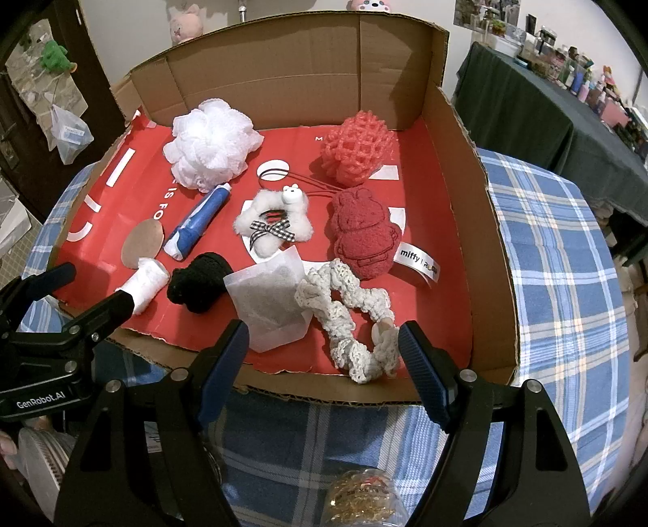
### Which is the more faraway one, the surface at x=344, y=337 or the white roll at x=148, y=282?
The white roll at x=148, y=282

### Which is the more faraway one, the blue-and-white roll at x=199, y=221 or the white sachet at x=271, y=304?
The blue-and-white roll

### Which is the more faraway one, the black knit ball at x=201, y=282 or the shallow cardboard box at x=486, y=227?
The black knit ball

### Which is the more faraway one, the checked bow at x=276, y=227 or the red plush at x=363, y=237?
The checked bow

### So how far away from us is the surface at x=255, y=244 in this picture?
18.1 cm

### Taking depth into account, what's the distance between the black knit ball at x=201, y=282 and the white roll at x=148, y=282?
5.9 cm

